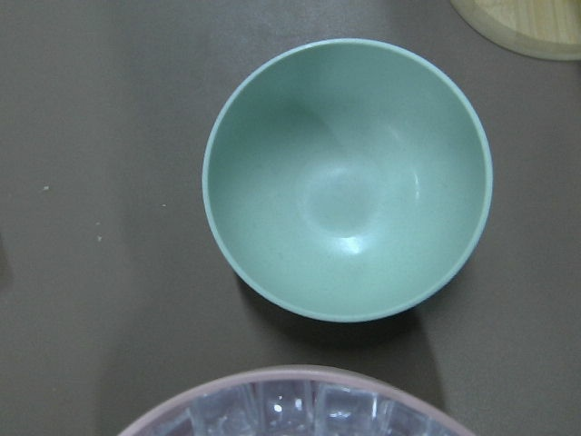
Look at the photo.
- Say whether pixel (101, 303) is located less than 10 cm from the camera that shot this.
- no
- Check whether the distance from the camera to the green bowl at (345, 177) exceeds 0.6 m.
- no
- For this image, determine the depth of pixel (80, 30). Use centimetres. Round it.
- ~28 cm
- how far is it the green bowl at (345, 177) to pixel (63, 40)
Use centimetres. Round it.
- ~21 cm
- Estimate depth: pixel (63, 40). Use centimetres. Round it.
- ~28 cm
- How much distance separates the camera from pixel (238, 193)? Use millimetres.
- ~224 mm
